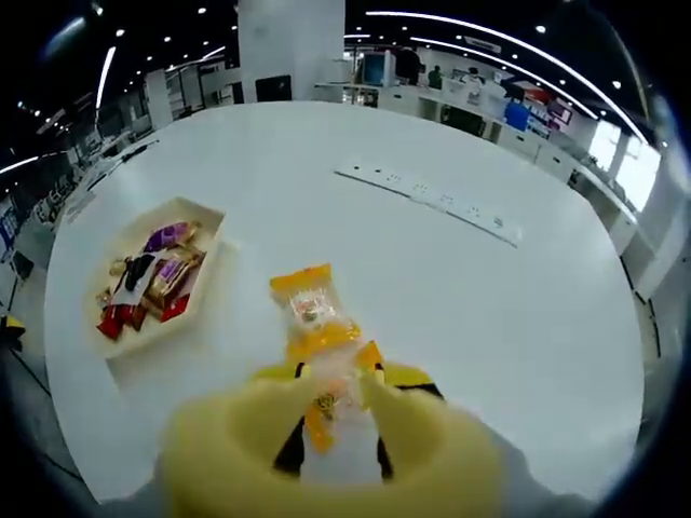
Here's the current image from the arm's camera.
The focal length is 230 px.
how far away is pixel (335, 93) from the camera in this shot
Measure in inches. 94.0
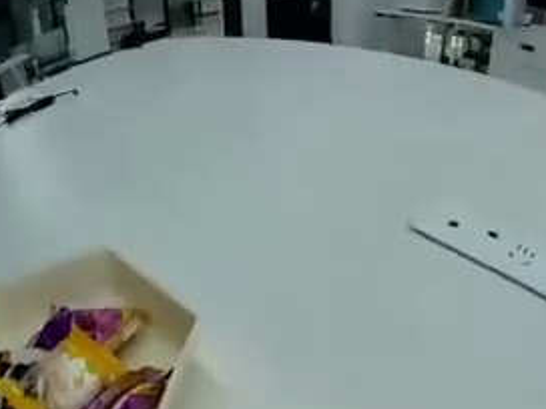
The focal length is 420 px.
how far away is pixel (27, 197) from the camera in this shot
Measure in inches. 18.9
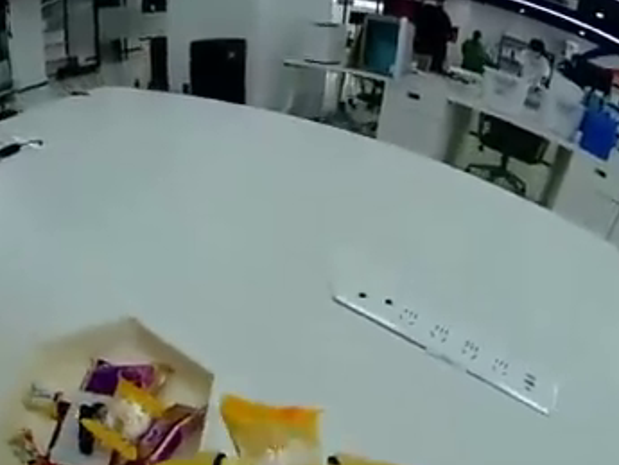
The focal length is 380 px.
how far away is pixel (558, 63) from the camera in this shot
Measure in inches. 181.2
